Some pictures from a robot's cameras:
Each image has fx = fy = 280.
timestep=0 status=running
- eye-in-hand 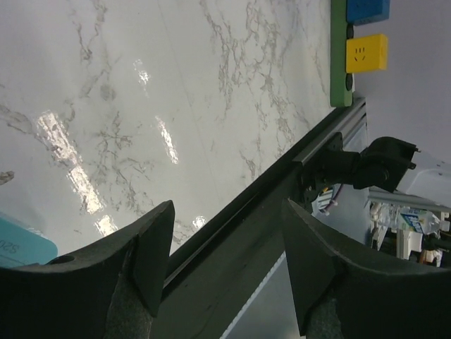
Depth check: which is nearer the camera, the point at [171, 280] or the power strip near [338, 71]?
point at [171, 280]

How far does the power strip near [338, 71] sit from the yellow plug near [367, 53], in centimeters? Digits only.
5.8

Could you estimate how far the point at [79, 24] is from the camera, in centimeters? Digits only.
20.1

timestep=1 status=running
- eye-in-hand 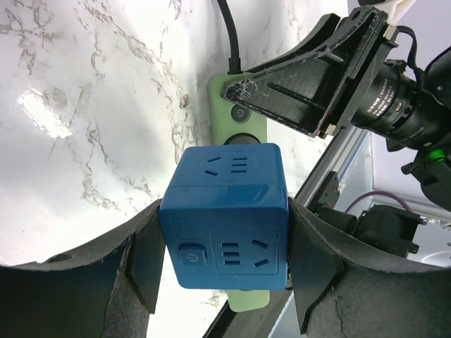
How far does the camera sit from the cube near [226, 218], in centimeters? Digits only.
12.0

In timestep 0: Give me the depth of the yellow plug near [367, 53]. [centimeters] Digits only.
49.6

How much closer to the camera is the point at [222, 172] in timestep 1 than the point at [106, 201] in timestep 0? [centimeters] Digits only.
9.0

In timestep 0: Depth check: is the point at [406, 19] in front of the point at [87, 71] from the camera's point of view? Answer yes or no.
no

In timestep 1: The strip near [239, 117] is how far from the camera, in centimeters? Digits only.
22.9

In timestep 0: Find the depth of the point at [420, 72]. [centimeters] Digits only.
63.0

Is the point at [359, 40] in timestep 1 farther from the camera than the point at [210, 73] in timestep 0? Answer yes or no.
no

